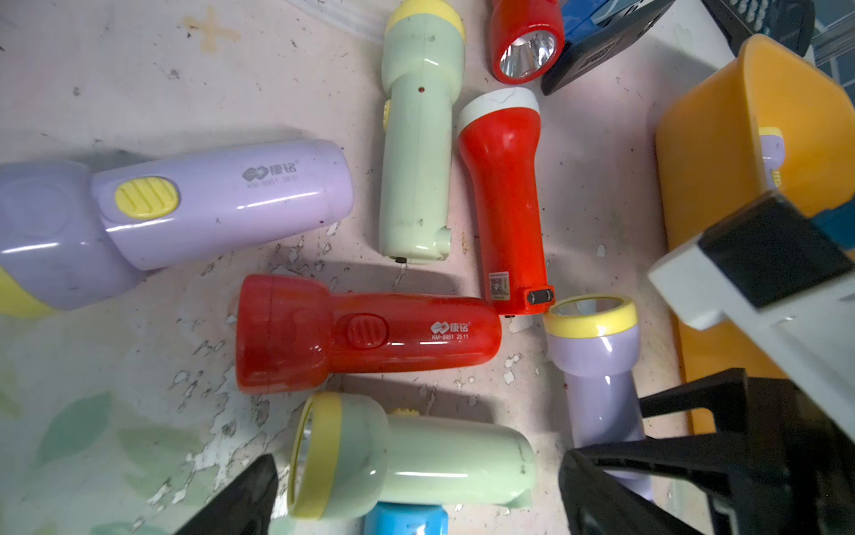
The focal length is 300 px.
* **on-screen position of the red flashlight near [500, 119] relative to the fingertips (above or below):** above
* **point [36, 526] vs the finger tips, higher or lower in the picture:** lower
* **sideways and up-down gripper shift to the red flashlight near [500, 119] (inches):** 2 to the right, then 4 up
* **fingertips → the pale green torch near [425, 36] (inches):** 7
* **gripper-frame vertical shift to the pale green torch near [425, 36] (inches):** 5 up
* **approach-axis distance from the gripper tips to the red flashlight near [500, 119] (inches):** 5
